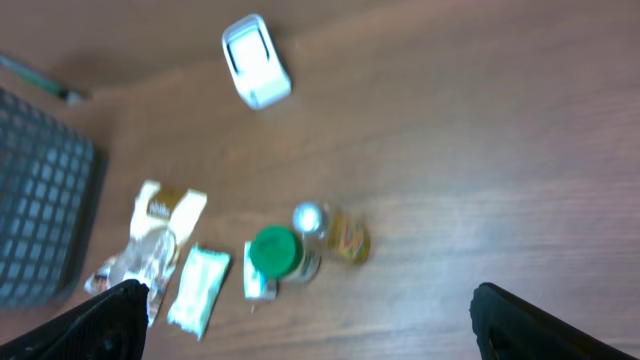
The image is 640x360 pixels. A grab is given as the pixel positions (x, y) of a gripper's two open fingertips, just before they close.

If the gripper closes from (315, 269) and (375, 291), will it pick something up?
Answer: No

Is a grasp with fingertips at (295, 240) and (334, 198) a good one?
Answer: Yes

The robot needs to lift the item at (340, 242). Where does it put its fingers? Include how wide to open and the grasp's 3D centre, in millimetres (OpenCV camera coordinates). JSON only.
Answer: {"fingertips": [[316, 250], [327, 199]], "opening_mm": 54, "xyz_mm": [5, 47, 336]}

